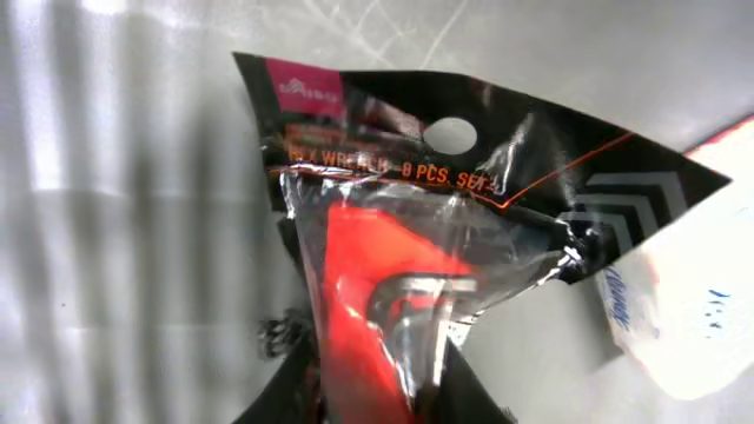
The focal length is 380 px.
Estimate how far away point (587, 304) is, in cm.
12.3
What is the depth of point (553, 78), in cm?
9.9
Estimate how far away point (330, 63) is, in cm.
8.8
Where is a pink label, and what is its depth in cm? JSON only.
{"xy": [297, 100], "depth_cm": 8.3}
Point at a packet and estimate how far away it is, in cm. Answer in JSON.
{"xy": [548, 193], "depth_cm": 8.9}
